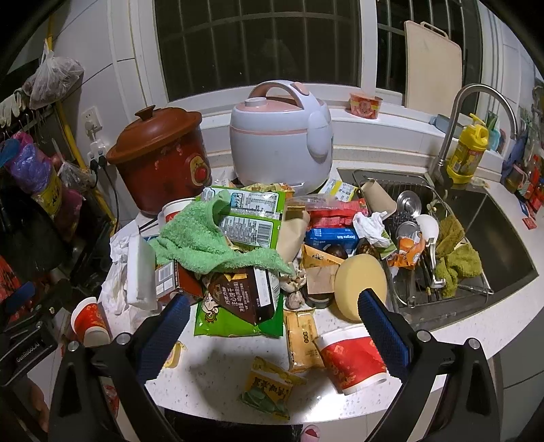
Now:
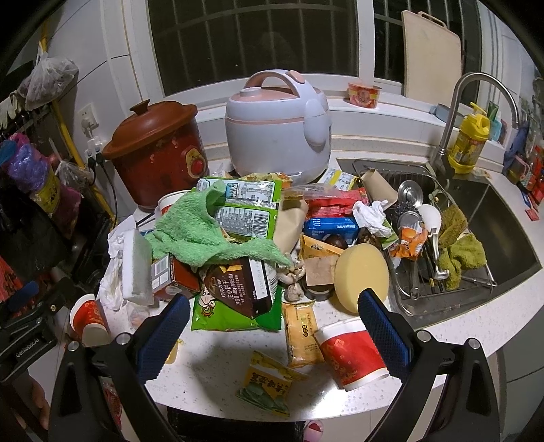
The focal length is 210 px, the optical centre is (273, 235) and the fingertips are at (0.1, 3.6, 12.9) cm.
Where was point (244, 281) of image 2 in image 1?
[249, 288]
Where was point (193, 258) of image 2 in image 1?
[199, 266]
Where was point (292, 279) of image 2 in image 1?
[294, 288]
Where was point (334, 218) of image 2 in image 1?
[334, 228]
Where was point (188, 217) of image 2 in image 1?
[194, 226]
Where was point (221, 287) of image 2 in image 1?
[226, 295]
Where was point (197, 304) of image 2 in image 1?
[200, 310]
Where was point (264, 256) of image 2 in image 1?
[268, 266]
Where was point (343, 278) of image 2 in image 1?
[343, 287]
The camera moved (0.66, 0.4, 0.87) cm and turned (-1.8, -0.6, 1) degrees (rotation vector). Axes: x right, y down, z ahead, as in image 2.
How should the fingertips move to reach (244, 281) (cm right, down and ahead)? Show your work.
Same point in image 1: (249, 288)
Lens distortion: small
Without the rotation = (249, 288) rotated by (1.8, 0.6, -1) degrees = (252, 281)
Parallax in x = 252 − 244 = 8 px, too small to triangulate
Depth ≈ 21.3 cm
Right of the camera = (x − centre x) × depth ÷ focal length = (244 − 273) × 21.3 ÷ 210 = -2.9 cm
Down from the camera = (y − centre y) × depth ÷ focal length = (281 − 235) × 21.3 ÷ 210 = 4.7 cm
Offset = (right, down, depth) − fingertips = (-2.9, 4.7, 21.3) − (0.1, 3.6, 12.9) = (-3.0, 1.1, 8.4) cm
Between the fingers? no
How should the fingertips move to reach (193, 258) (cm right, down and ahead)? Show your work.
Same point in image 1: (199, 266)
Lens distortion: small
Without the rotation = (199, 266) rotated by (1.8, 0.6, -1) degrees = (202, 260)
Parallax in x = 202 − 193 = 9 px, too small to triangulate
Depth ≈ 22.5 cm
Right of the camera ≈ -9.1 cm
Down from the camera ≈ 2.6 cm
Offset = (right, down, depth) − fingertips = (-9.1, 2.6, 22.5) − (0.1, 3.6, 12.9) = (-9.2, -1.0, 9.6) cm
Between the fingers? no
